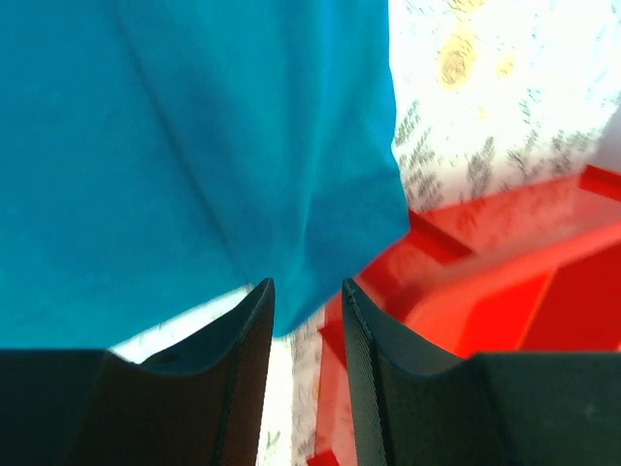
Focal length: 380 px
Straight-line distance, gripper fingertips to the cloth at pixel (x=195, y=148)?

roughly 2.7 inches

